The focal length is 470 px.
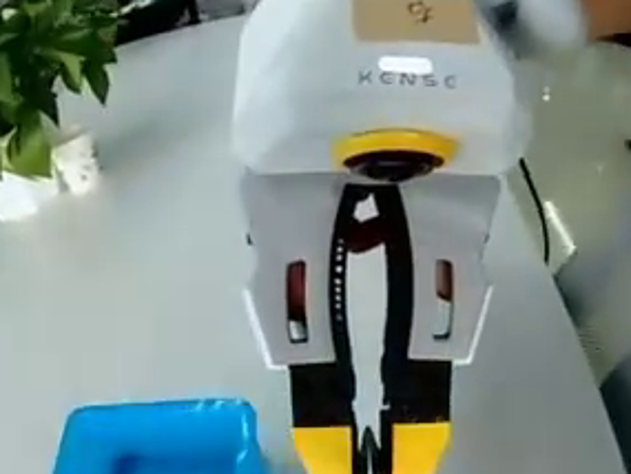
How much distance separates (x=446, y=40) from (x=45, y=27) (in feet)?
1.841

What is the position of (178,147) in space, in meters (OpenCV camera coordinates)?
(-0.193, -0.133, 0.635)

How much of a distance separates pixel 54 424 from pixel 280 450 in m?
0.185

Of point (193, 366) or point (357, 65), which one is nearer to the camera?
point (357, 65)

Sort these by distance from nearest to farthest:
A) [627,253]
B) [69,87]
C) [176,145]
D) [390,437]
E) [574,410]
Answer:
1. [390,437]
2. [574,410]
3. [627,253]
4. [69,87]
5. [176,145]

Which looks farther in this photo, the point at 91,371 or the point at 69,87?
the point at 69,87

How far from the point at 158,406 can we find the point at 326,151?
195mm

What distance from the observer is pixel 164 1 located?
149.3 cm

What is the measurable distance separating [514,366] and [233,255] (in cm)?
25.6

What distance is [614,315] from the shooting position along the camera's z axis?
0.998ft

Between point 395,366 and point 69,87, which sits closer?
point 395,366

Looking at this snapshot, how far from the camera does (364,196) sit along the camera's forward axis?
0.155 metres

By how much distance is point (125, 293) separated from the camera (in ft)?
1.312

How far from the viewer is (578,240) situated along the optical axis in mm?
1462

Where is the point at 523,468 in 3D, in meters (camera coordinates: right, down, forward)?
(0.121, 0.131, 0.227)

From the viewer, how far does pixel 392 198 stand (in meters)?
0.152

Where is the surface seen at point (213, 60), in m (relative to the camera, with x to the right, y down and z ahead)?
(-0.239, -0.417, 1.019)

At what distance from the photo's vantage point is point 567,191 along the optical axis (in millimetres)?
1706

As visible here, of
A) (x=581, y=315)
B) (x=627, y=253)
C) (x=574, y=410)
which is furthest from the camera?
(x=581, y=315)

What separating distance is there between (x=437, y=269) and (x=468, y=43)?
3.29 inches

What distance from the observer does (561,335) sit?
30.1 centimetres

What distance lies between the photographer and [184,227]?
18.44 inches

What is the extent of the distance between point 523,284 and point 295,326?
26.2 cm
